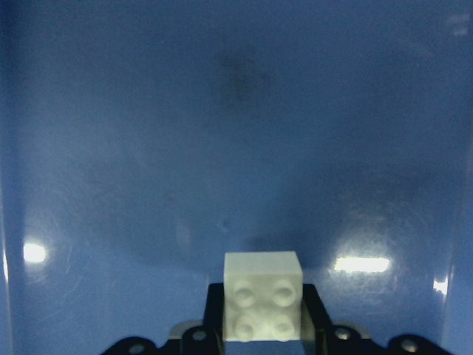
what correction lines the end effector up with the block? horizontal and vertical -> Left 0.3 centimeters, up 1.8 centimeters.
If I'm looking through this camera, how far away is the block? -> 13.9 centimeters.
